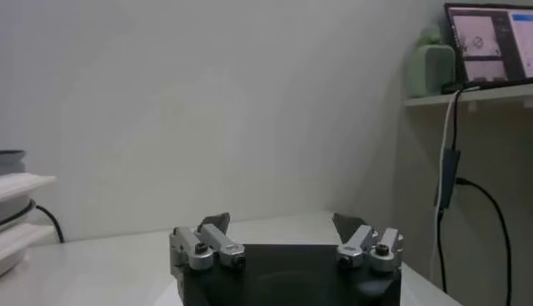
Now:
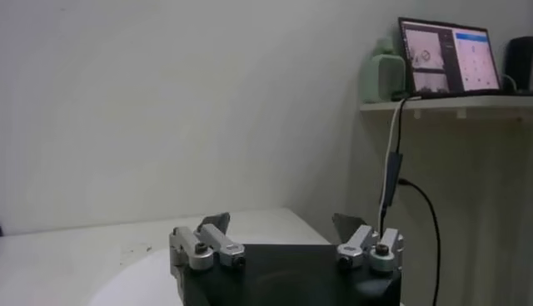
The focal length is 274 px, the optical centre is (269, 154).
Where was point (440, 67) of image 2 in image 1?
[496, 54]
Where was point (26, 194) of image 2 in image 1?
[82, 202]
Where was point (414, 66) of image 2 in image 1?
[465, 54]
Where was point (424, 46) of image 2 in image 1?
[476, 32]
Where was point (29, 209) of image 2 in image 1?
[86, 217]
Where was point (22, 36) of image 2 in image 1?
[76, 54]
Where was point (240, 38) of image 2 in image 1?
[277, 39]
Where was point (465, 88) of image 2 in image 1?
[527, 74]
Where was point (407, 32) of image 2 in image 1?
[455, 18]
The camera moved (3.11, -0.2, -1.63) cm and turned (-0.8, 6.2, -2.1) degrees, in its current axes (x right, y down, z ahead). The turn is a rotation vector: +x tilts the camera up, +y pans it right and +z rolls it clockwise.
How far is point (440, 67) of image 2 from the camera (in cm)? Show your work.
In image 1: (496, 54)
Lens distortion: small
Corrected for the turn = (496, 54) rotated by (0.8, -6.2, 2.1) degrees = (454, 65)
Parallax in x = 454 - 440 = 14 px
Pixels from centre = 454 - 269 = 185 px
Depth = (focal length × move right - pixels from centre × move ahead) / parallax = (274 × 3.11 - 185 × (-1.63)) / 14 = (852.14 - (-301.55)) / 14 = 1153.69 / 14 = 82.4 cm
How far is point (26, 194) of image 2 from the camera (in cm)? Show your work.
In image 1: (82, 202)
Lens distortion: small
Corrected for the turn = (82, 202) rotated by (0.8, -6.2, 2.1) degrees = (34, 194)
Parallax in x = 34 - 26 = 8 px, too small to triangulate
Depth by eye ≈ 56.5 cm
